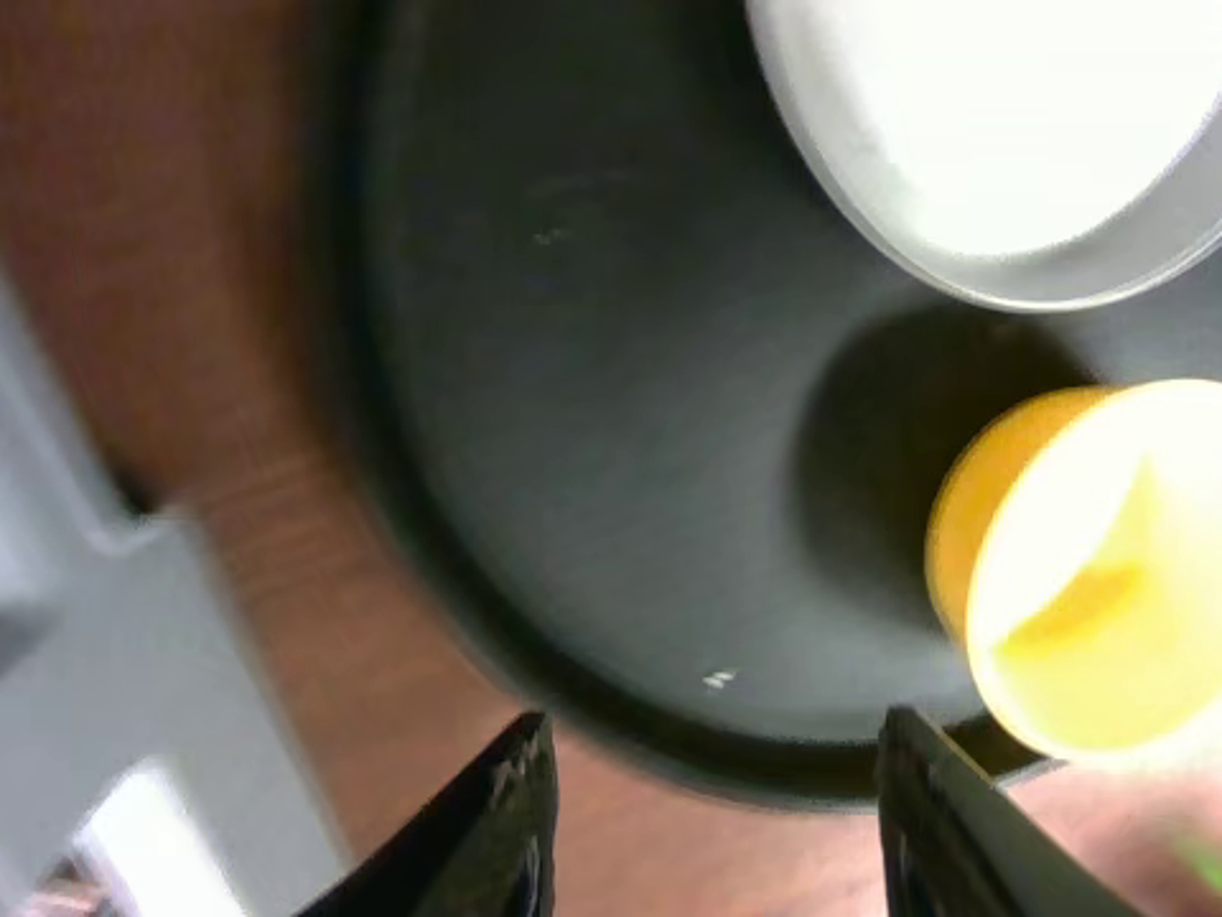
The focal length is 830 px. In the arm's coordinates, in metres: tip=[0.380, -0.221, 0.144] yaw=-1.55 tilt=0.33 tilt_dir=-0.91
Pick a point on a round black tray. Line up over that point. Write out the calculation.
Round black tray: pixel (668, 396)
Going straight down, the gripper lands at: (579, 445)
Gap right in the picture ~ 0.025 m
Gap up in the picture ~ 0.013 m
Picture right, in the arm's axes = (cos(yaw), sin(yaw)) = (cos(-1.55), sin(-1.55)) = (0.021, -1.000)
Picture up, in the arm's axes = (-sin(yaw), cos(yaw)) = (1.000, 0.021)
Move = gap right * picture right + gap up * picture up = 0.025 * (0.021, -1.000) + 0.013 * (1.000, 0.021) = (0.014, -0.025) m
Target = tip + move = (0.380, -0.221) + (0.014, -0.025) = (0.394, -0.246) m
Distance to move = sqrt(0.014**2 + (-0.025)**2) = 0.029 m
Already lined up (within 0.02 m)? 0.029 >= 0.02, so no
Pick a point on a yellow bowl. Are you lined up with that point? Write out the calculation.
Yellow bowl: pixel (1121, 536)
Going straight down, the gripper lands at: (579, 445)
Gap right in the picture ~ 0.189 m
Gap up in the picture ~ -0.043 m
Picture right, in the arm's axes = (cos(yaw), sin(yaw)) = (cos(-1.55), sin(-1.55)) = (0.021, -1.000)
Picture up, in the arm's axes = (-sin(yaw), cos(yaw)) = (1.000, 0.021)
Move = gap right * picture right + gap up * picture up = 0.189 * (0.021, -1.000) + (-0.043) * (1.000, 0.021) = (-0.039, -0.190) m
Target = tip + move = (0.380, -0.221) + (-0.039, -0.190) = (0.341, -0.411) m
Distance to move = sqrt((-0.039)**2 + (-0.190)**2) = 0.194 m
Lined up (within 0.02 m)? 0.194 >= 0.02, so no
